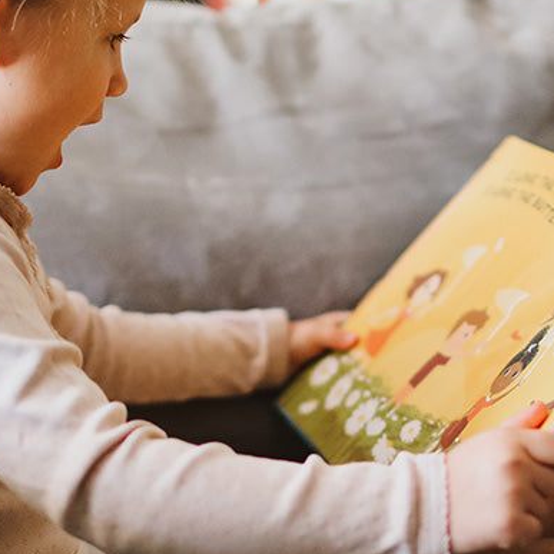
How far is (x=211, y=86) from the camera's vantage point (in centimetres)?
105

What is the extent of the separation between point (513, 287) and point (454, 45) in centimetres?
32

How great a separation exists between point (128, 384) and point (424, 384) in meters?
0.25

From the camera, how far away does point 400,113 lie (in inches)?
40.9

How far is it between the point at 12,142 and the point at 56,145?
3 cm

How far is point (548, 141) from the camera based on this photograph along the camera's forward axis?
1.04 m

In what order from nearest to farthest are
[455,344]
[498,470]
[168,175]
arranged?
[498,470]
[455,344]
[168,175]

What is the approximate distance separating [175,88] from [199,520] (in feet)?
1.76

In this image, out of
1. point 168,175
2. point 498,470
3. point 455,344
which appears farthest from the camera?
point 168,175

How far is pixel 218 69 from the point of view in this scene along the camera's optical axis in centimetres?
106

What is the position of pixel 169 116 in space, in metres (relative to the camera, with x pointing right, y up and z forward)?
(-0.10, 0.14, 1.02)

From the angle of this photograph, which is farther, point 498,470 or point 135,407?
point 135,407

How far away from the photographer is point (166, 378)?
3.08 ft

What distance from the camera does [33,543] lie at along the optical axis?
2.47 feet

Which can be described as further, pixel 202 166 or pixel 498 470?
pixel 202 166

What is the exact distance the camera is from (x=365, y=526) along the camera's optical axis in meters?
0.60

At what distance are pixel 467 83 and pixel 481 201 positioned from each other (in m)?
0.14

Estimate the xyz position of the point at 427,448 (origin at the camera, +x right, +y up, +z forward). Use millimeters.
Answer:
(101, -115, 750)

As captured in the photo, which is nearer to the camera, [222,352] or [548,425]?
[548,425]

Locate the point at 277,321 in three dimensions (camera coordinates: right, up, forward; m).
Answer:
(0.00, -0.04, 0.98)

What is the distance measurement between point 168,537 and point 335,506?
0.30 ft

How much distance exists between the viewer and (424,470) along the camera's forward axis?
2.04ft

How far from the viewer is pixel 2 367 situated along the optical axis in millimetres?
602
